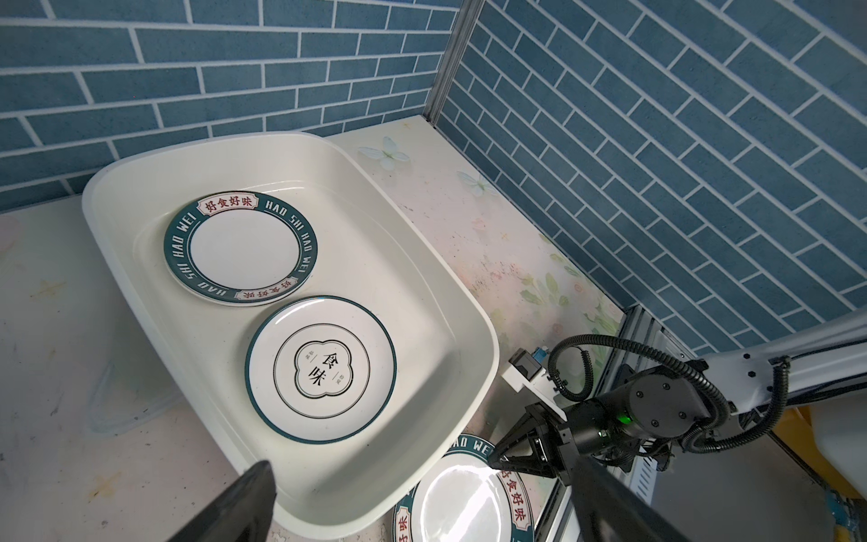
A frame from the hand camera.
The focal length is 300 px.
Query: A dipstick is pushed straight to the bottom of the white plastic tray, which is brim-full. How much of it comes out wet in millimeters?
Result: 87
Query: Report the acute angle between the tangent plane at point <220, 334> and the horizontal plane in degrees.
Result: 1
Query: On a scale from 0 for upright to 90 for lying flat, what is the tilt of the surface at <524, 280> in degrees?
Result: 90
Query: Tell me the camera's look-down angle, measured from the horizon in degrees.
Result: 46
